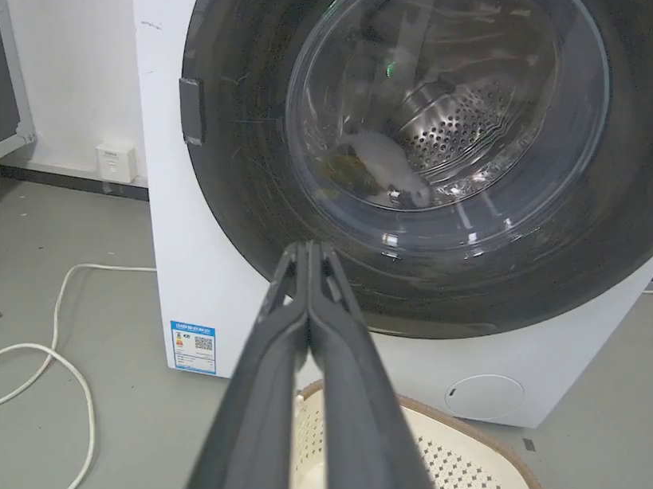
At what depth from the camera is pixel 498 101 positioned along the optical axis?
1.305ft

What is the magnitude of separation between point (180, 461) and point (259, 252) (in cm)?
33.9

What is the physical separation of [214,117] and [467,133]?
0.267 meters

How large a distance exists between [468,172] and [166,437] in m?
0.554

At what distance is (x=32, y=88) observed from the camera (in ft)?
3.106

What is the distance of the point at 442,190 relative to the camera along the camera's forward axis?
45.6 cm

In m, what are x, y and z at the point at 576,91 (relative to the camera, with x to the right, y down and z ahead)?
(0.238, -0.146, 0.369)

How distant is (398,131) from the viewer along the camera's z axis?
16.97 inches

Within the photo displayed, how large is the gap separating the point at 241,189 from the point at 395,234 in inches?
7.48

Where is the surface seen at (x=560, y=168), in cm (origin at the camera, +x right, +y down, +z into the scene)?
(24.6, -8.0, 41.3)

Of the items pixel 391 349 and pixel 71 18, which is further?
pixel 71 18

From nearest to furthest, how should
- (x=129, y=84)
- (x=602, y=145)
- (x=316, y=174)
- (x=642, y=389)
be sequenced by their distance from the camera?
(x=602, y=145) < (x=316, y=174) < (x=642, y=389) < (x=129, y=84)

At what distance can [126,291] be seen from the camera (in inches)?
31.51

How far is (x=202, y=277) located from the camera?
520 millimetres

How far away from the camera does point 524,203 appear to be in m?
0.444

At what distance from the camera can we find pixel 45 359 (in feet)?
2.114

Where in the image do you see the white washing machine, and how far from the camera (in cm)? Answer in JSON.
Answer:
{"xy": [161, 189], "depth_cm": 44.9}

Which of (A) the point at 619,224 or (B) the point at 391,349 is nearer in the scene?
(A) the point at 619,224
